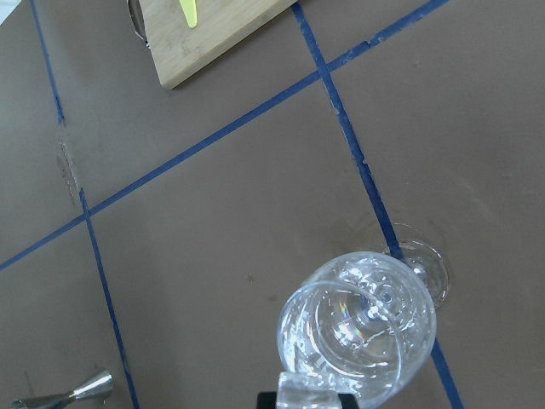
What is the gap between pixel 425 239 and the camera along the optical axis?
1.159ft

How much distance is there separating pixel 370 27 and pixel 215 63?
186 mm

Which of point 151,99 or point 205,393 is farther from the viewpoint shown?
point 151,99

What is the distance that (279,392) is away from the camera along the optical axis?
0.157 m

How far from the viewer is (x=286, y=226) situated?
1.382 ft

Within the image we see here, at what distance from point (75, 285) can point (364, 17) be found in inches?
21.10

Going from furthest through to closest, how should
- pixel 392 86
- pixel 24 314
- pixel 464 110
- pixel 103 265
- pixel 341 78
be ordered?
1. pixel 24 314
2. pixel 103 265
3. pixel 341 78
4. pixel 392 86
5. pixel 464 110

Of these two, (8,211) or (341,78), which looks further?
(8,211)

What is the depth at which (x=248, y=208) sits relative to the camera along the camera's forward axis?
0.445m

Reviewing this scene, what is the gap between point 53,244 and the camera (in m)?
0.621

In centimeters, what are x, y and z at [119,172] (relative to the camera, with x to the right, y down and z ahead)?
(-21.4, -4.3, 54.8)

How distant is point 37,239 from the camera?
64.3cm

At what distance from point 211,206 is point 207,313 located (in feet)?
0.419

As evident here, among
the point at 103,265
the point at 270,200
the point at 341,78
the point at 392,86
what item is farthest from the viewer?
the point at 103,265

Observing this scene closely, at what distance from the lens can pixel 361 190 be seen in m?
0.382

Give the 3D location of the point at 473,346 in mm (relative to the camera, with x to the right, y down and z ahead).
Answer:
(169, 122, 334)

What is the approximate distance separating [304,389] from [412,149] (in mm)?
264

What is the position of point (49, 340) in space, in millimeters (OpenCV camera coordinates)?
(-356, 219, 625)

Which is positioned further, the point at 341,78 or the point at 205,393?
the point at 205,393

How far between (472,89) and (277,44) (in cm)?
20.4

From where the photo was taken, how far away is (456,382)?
340 millimetres

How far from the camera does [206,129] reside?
1.555 feet

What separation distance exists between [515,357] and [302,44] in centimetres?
34.9
